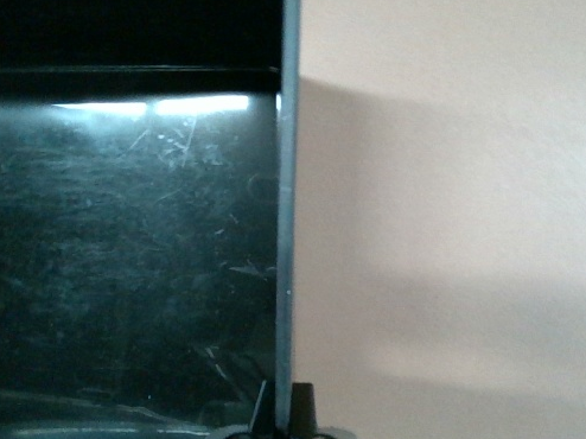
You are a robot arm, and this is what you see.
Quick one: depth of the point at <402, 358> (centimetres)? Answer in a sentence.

The distance from the camera to the point at <402, 358> is 22.2 centimetres.

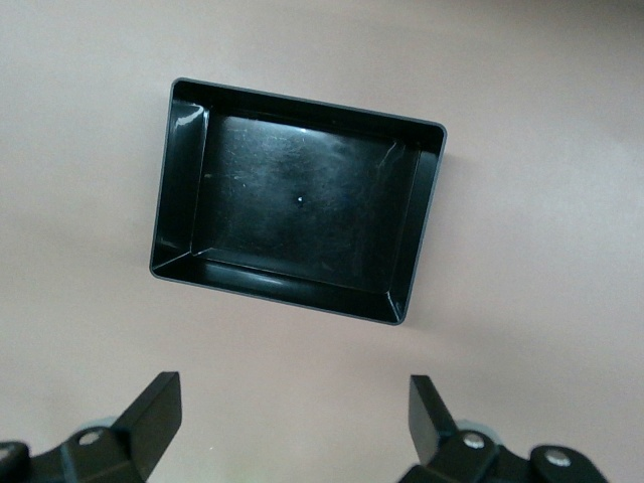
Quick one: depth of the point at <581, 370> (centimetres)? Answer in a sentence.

The distance from the camera to the point at <581, 370> is 56.8 centimetres.

